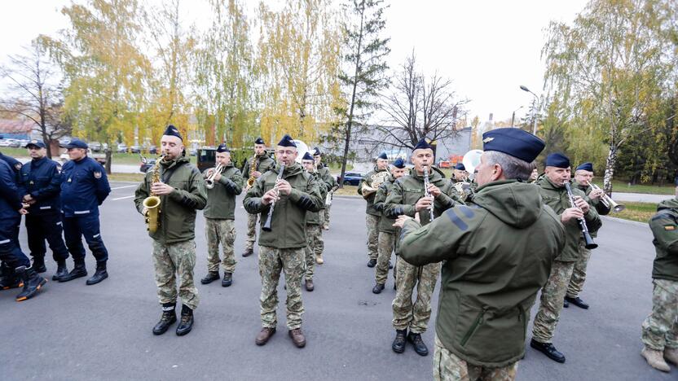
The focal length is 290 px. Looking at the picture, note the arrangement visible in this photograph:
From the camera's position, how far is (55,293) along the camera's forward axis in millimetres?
4566

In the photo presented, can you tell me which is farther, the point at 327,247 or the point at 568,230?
the point at 327,247

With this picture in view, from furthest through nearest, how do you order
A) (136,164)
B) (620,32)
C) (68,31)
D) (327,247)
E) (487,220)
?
(136,164) → (68,31) → (620,32) → (327,247) → (487,220)

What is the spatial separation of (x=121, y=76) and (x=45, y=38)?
4.55 m

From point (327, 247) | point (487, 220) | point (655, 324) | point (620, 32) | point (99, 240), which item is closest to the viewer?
point (487, 220)

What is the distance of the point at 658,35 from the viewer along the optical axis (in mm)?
14359

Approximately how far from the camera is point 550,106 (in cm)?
1781

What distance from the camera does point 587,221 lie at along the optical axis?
4215 millimetres

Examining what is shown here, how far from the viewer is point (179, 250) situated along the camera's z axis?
12.1 feet

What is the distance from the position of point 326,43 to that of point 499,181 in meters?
17.5

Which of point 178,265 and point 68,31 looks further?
point 68,31

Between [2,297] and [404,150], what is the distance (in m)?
23.8

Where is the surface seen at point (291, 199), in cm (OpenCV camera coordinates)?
(-57, 11, 353)

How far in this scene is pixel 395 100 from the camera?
19922mm

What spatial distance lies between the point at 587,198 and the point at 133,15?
74.1 feet

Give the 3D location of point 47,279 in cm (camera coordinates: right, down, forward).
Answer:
(-496, 152, 500)

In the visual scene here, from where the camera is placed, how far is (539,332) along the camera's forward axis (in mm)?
3627

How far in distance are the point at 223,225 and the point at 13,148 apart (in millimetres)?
49906

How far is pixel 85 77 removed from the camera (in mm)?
16953

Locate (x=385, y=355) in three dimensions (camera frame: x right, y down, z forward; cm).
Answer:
(55, 194, 345)

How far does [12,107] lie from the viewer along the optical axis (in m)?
18.2

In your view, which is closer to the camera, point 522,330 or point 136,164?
point 522,330

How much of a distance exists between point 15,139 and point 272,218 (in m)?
55.6
